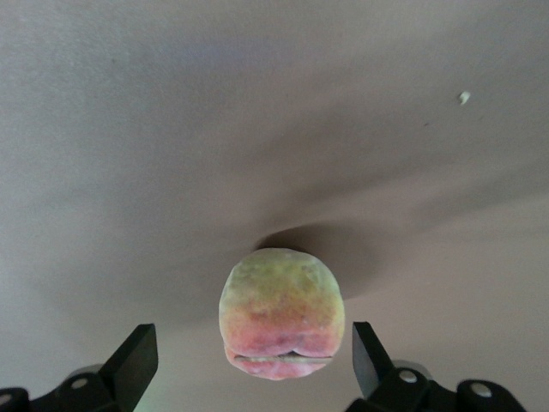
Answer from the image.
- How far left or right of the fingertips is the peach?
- It's 1.4 cm right.
